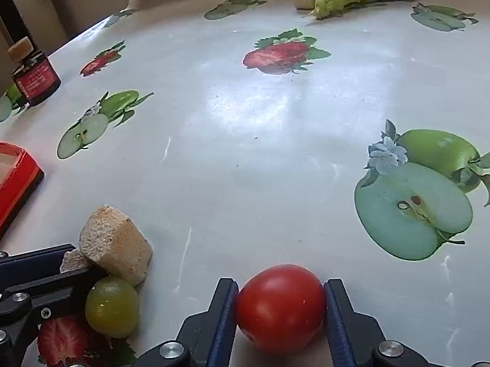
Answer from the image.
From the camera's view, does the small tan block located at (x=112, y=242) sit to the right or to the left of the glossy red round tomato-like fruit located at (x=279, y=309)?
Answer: Left
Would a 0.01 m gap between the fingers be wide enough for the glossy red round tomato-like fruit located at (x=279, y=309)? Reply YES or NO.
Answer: NO
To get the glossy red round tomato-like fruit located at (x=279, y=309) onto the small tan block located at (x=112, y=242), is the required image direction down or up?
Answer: Up
